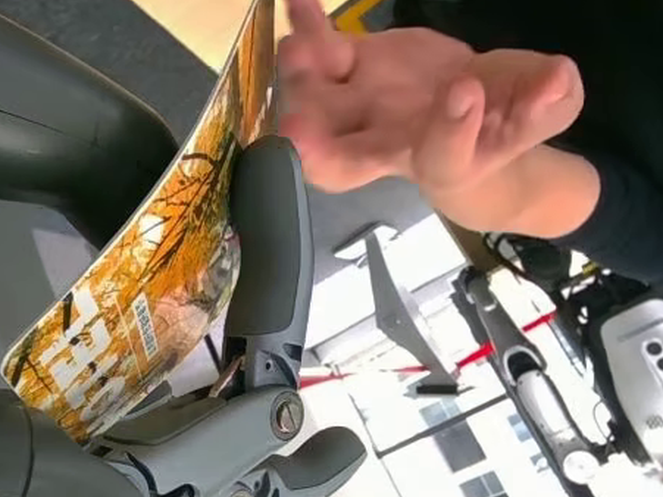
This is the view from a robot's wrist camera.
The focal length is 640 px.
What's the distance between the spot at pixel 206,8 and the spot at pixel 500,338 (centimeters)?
153.5 cm.
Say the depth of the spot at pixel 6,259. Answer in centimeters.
117.5 cm.
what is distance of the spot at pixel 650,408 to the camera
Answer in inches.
65.9 in.
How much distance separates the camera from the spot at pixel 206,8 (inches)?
21.0 in.
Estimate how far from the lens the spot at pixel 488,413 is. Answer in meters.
5.849 m.
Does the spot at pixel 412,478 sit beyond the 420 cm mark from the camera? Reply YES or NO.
YES.
